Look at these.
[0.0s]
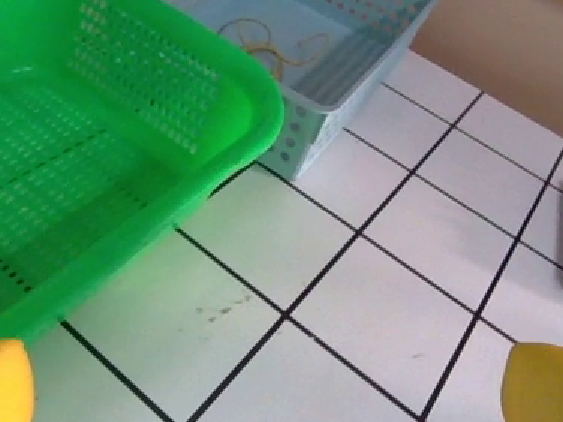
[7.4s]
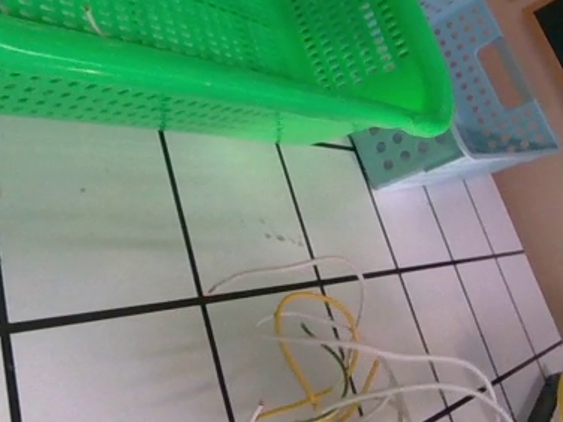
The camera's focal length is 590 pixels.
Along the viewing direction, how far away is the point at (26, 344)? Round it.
approximately 22cm
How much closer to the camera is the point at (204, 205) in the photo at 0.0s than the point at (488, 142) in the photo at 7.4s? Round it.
24cm
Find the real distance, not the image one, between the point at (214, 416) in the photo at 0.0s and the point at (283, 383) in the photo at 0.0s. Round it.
approximately 5cm
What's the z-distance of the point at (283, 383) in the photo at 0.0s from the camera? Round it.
approximately 35cm
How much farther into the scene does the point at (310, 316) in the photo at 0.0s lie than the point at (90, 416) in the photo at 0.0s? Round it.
approximately 8cm
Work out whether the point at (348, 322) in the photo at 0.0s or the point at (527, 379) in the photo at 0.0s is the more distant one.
the point at (348, 322) in the photo at 0.0s
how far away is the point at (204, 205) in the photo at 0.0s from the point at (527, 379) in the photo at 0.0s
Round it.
approximately 35cm
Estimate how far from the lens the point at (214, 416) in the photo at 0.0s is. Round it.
approximately 33cm
